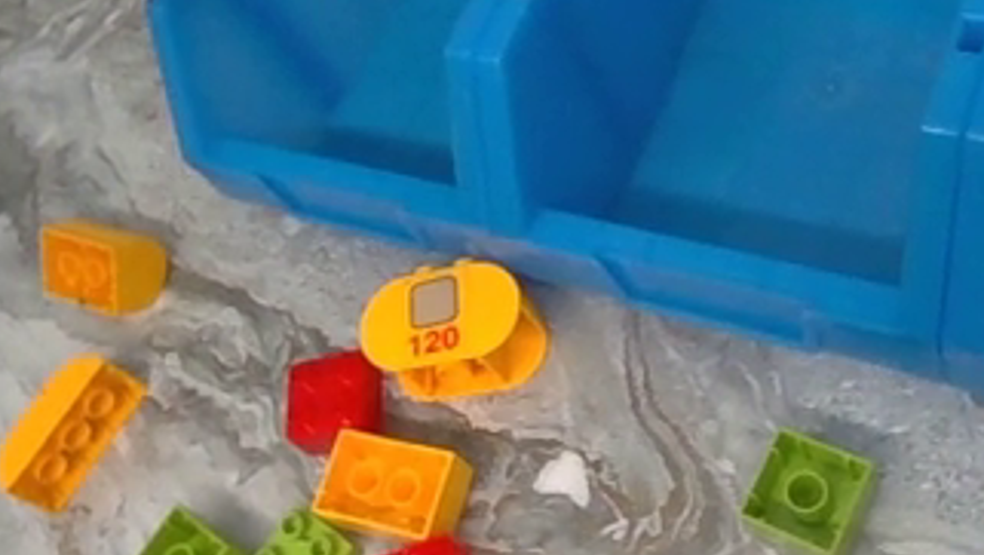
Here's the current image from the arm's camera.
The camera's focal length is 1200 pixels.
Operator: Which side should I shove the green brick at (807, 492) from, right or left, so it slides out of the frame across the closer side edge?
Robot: left
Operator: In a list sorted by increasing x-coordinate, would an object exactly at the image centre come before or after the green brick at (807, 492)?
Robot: before
